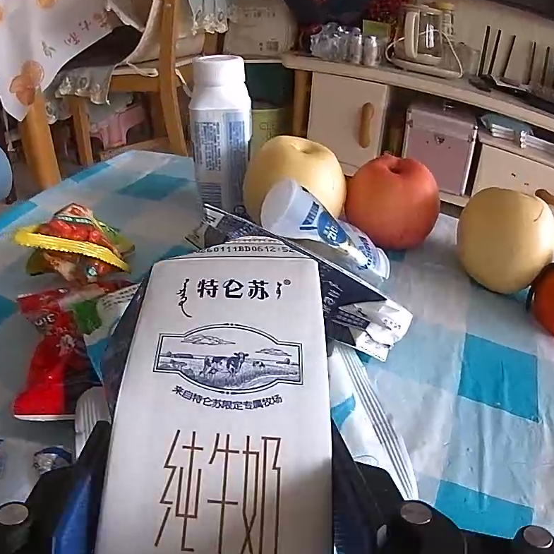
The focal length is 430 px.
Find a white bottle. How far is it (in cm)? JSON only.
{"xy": [219, 103], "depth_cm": 29.5}
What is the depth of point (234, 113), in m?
0.300
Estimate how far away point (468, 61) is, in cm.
106.9
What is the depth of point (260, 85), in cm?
132.5
